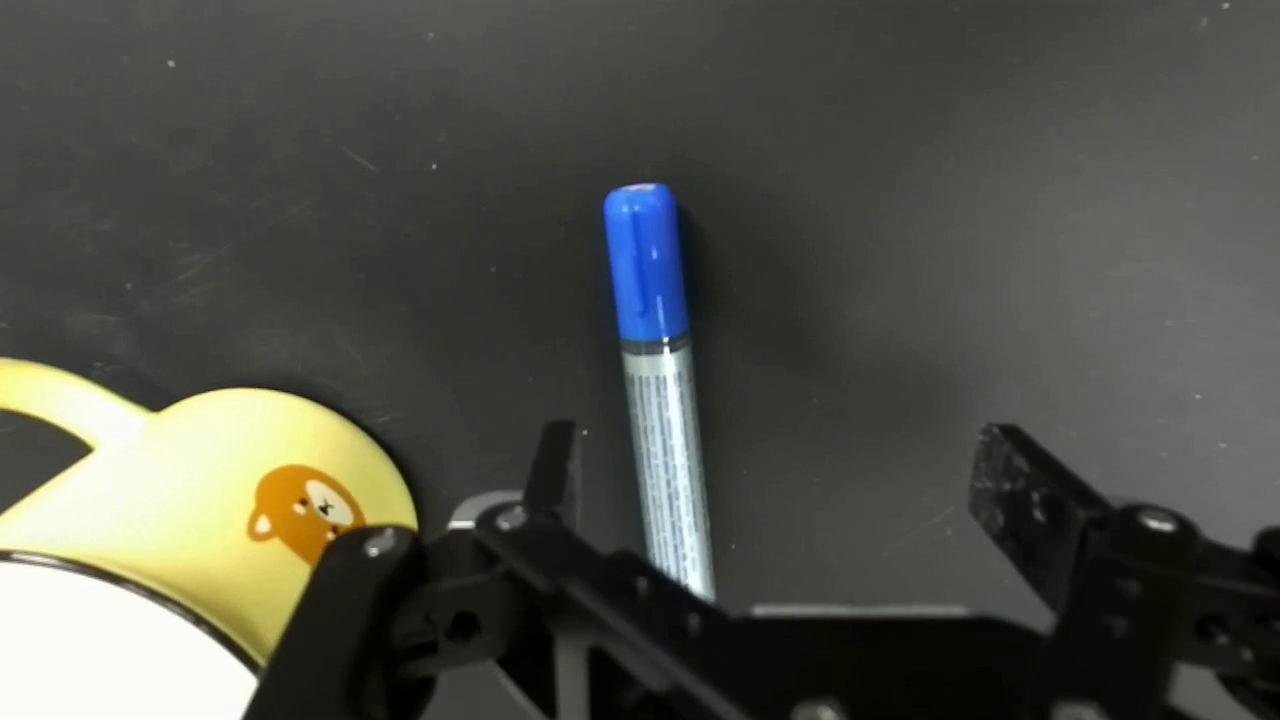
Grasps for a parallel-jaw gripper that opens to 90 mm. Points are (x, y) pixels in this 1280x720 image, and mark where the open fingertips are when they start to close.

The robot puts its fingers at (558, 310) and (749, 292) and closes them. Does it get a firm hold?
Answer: Yes

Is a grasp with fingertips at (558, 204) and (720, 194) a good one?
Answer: No

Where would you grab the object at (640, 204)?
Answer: [[589, 398], [735, 385]]

